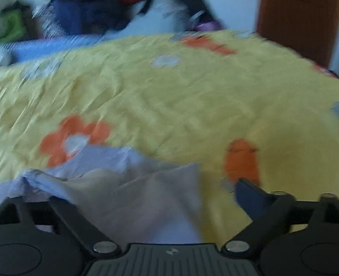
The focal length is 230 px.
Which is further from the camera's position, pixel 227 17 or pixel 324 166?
pixel 227 17

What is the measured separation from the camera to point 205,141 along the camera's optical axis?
0.896 ft

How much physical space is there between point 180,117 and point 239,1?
1833 millimetres

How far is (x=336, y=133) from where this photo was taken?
28.2 centimetres

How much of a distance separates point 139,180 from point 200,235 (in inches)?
3.20

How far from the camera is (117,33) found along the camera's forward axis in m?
1.366

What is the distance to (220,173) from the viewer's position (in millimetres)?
232

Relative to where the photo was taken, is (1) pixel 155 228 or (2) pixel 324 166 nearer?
(1) pixel 155 228

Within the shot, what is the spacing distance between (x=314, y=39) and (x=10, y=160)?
2367 mm

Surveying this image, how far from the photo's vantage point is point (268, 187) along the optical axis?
0.714ft

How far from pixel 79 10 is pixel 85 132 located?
1.202 m

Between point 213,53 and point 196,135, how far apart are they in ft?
0.987

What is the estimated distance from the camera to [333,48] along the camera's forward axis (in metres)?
1.702

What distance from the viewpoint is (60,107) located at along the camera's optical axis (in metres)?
0.324

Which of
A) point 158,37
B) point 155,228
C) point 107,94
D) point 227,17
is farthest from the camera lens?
point 227,17

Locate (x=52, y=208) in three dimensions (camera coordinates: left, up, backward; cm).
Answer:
(4.8, -3.0, -8.1)

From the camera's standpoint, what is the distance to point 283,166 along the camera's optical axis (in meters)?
0.240

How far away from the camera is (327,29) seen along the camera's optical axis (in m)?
1.609

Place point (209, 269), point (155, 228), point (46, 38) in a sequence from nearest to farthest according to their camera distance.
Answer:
point (209, 269)
point (155, 228)
point (46, 38)

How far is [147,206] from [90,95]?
0.232 m

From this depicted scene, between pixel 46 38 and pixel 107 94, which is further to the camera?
pixel 46 38

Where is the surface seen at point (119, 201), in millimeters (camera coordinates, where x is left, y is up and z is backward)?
(45, -58, -197)

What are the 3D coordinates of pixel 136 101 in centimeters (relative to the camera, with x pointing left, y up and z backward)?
(5.1, 5.5, -33.8)
